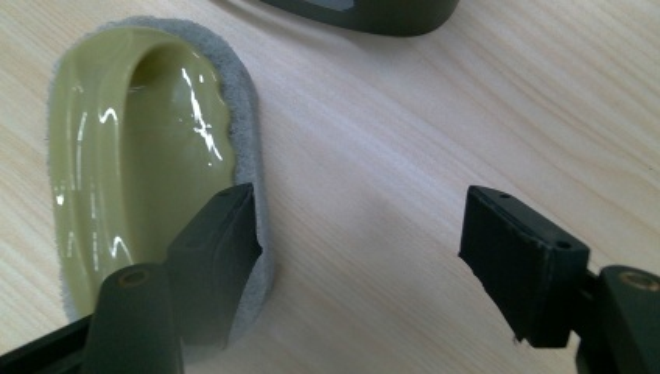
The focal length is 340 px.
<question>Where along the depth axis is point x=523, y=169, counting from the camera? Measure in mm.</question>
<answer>158 millimetres</answer>
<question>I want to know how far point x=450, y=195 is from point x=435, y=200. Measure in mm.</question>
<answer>8 millimetres</answer>
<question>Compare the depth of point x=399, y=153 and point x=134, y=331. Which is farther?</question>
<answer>point x=399, y=153</answer>
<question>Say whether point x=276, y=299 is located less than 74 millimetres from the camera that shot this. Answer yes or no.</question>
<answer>no</answer>
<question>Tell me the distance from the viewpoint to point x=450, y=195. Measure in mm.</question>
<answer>157 millimetres</answer>
